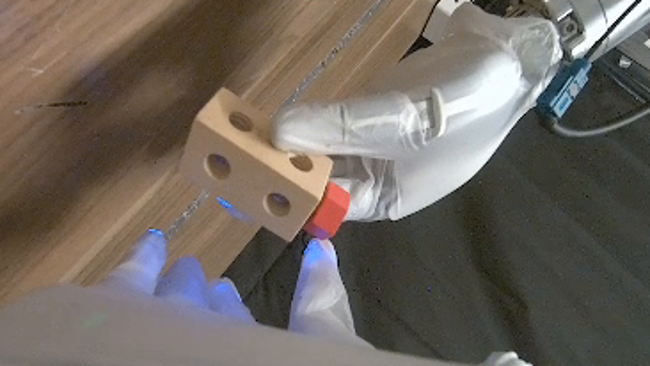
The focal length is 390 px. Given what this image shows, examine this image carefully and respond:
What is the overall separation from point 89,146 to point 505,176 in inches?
31.40

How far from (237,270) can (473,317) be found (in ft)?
1.383

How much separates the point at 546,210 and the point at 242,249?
1.978 ft

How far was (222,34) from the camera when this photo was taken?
0.287 m

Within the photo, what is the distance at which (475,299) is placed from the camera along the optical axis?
2.351 ft

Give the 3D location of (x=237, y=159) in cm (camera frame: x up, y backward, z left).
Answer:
(0.9, -17.9, 4.0)

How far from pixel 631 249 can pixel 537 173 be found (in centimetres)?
22.1

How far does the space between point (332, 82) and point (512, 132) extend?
19.67 inches

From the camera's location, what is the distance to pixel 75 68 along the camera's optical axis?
0.192 meters

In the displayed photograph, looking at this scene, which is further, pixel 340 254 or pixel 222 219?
pixel 340 254

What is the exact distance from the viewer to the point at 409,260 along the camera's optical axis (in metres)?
0.724

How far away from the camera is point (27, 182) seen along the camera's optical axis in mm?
197

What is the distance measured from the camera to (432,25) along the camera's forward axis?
0.939 meters

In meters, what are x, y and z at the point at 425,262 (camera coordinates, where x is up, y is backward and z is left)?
(-0.137, -0.729, -0.180)

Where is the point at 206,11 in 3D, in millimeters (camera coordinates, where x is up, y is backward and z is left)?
(97, -260, 76)

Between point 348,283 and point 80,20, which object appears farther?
point 348,283

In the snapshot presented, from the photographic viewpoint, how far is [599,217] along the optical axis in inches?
33.43

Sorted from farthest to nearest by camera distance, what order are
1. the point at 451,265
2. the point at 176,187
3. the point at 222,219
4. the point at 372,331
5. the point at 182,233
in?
the point at 451,265 > the point at 372,331 > the point at 222,219 > the point at 182,233 > the point at 176,187

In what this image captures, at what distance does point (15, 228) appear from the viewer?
204 millimetres

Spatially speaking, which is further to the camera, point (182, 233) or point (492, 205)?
point (492, 205)

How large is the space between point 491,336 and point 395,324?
0.173 m

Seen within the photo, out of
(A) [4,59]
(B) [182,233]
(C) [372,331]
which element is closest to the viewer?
(A) [4,59]

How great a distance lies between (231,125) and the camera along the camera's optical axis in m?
0.183
